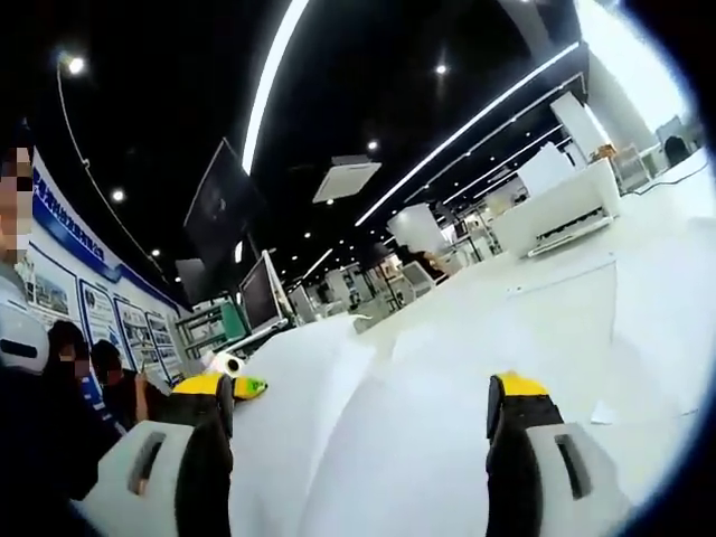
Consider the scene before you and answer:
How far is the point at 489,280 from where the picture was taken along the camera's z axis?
0.581m

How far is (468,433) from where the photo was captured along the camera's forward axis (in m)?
0.163

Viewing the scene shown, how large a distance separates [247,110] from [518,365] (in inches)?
105.71

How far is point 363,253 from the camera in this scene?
5186mm

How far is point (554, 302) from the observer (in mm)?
266

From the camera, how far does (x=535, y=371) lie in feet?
0.597

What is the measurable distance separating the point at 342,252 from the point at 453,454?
5.120 m

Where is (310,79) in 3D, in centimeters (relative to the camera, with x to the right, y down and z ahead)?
(-50.5, -199.0, 180.7)

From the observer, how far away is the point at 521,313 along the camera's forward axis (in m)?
0.312

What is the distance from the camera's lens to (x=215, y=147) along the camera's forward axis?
196.1 cm

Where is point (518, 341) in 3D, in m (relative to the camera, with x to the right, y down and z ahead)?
(0.214, 0.094, 0.254)

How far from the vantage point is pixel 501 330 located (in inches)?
12.29

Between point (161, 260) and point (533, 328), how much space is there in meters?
4.035

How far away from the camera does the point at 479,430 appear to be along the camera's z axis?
0.159 meters

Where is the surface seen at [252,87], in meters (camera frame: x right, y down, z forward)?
(-1.013, -1.746, 1.552)

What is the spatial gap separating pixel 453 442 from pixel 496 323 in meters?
0.241
